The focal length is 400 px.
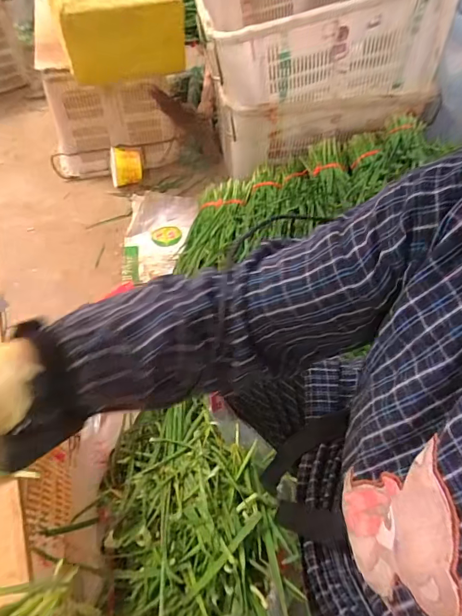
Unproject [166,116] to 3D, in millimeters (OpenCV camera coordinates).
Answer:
(-235, -701, 1454)

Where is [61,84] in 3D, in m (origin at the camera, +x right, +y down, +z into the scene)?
(-0.530, -0.701, 1.242)

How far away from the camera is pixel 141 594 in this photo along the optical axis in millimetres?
574

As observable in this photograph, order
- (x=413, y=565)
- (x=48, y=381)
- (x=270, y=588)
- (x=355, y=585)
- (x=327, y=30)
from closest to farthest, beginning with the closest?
(x=413, y=565) → (x=48, y=381) → (x=355, y=585) → (x=270, y=588) → (x=327, y=30)

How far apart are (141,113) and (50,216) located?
48.0 cm

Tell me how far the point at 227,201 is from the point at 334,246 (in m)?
0.989

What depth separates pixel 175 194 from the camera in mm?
1425

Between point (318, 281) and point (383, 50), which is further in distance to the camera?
point (383, 50)

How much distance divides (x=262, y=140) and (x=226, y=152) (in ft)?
0.396

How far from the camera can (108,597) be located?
0.594 m

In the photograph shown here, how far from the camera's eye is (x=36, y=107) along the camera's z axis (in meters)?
1.716

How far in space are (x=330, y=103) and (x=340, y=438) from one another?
1.059 m

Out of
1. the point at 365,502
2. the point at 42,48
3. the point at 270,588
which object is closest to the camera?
the point at 365,502

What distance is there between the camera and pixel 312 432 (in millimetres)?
500

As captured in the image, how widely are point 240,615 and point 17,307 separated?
3.162ft

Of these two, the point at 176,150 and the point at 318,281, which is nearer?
the point at 318,281

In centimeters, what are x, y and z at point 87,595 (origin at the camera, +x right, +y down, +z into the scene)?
(-21.2, 42.4, 58.4)

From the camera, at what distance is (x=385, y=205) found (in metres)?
0.271

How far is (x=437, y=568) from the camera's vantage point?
205 mm

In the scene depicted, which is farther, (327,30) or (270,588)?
(327,30)

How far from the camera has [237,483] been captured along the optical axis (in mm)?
626

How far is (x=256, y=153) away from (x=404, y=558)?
3.979 ft

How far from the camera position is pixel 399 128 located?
1.075m
